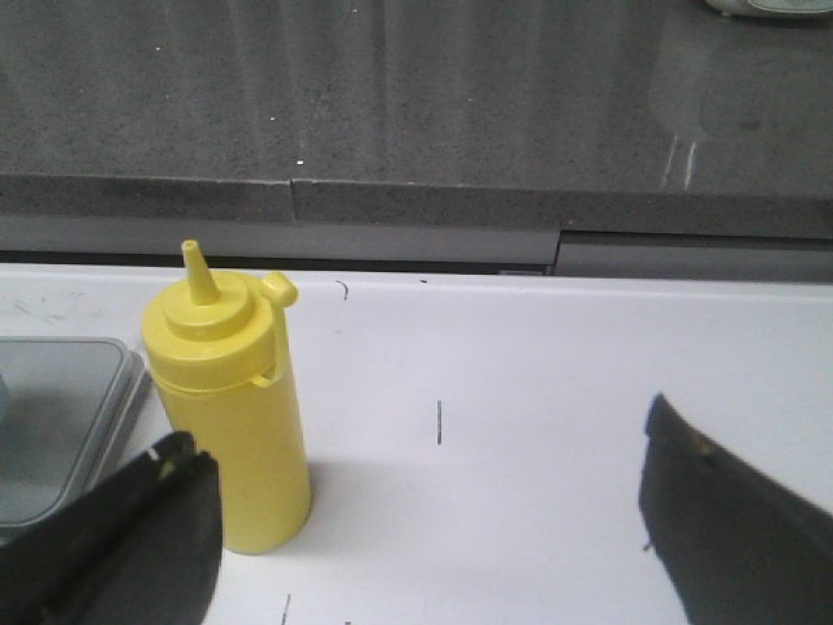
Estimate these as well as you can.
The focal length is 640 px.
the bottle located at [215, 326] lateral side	left
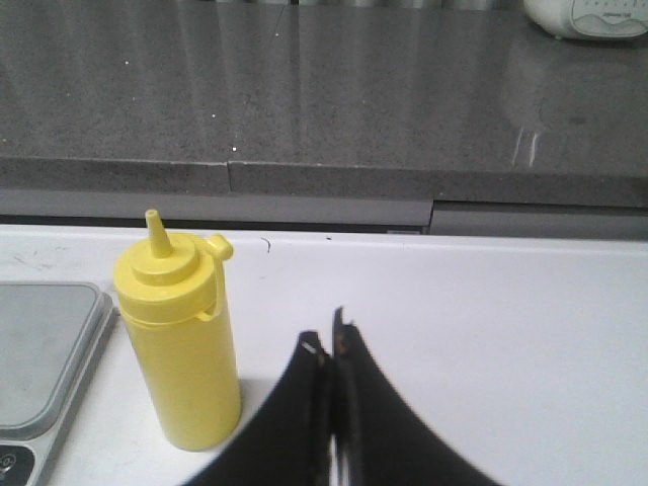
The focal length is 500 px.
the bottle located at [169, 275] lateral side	left
